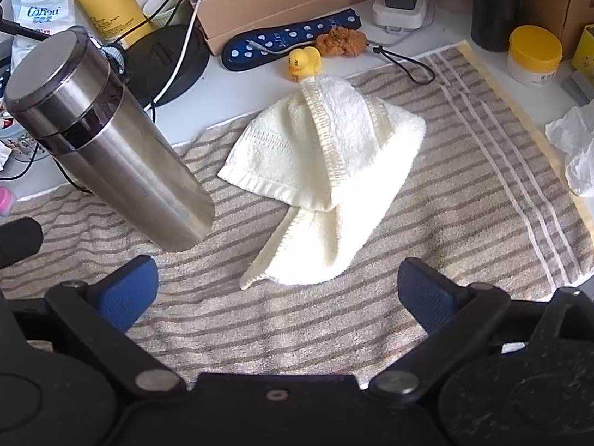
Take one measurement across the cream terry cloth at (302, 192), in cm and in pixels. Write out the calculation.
Physical size ≈ 21.1 cm
Edges: (246, 288), (360, 94)
Apparent size = √((360 - 246)² + (288 - 94)²) = 225 px
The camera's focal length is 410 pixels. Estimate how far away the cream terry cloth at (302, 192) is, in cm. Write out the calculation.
Distance = focal length × physical size / apparent size = 410 × 21.1 / 225 = 38.4 cm
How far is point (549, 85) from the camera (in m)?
0.395
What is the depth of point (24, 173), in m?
0.546
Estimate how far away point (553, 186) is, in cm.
33.3
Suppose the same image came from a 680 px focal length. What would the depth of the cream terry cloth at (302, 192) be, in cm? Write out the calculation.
Distance = focal length × physical size / apparent size = 680 × 21.1 / 225 = 63.8 cm
